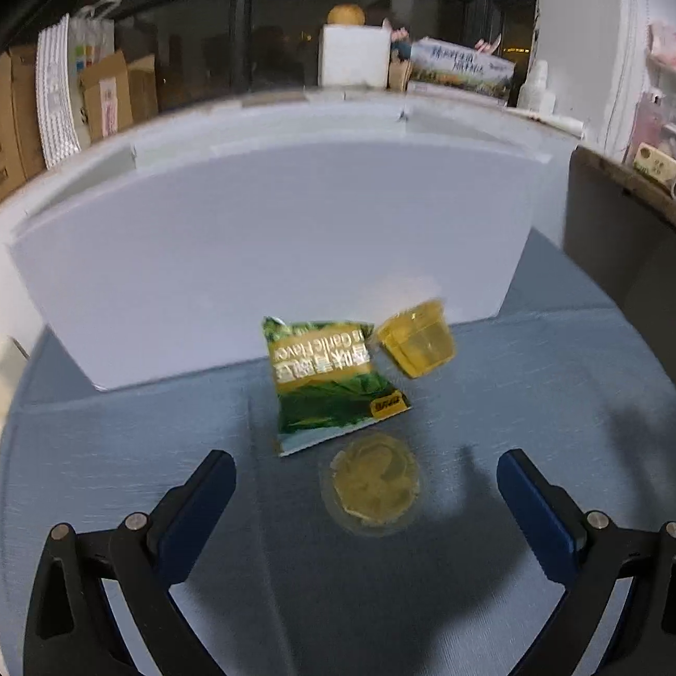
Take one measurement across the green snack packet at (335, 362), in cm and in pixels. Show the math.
Actual size ≈ 5.6 cm
Endpoints: (330, 322), (344, 433)
Apparent size = √((344 - 330)² + (433 - 322)²) = 112 px
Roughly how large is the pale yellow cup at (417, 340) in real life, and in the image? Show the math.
Actual size ≈ 3.5 cm
Endpoints: (390, 354), (447, 326)
Apparent size = √((447 - 390)² + (354 - 326)²) = 64 px
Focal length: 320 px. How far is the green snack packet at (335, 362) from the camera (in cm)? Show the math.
Distance from the camera = focal length · actual size / apparent size = 320 · 5.6 / 112 = 16.0 cm
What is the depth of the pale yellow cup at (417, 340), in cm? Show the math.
Distance from the camera = focal length · actual size / apparent size = 320 · 3.5 / 64 = 17.5 cm
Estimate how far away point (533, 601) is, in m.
0.100
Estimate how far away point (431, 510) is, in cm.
13.2
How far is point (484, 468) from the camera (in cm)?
14.6
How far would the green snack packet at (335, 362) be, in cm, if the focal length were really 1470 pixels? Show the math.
Distance from the camera = focal length · actual size / apparent size = 1470 · 5.6 / 112 = 73.5 cm
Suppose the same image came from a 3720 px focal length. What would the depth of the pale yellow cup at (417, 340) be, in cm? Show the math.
Distance from the camera = focal length · actual size / apparent size = 3720 · 3.5 / 64 = 203.4 cm
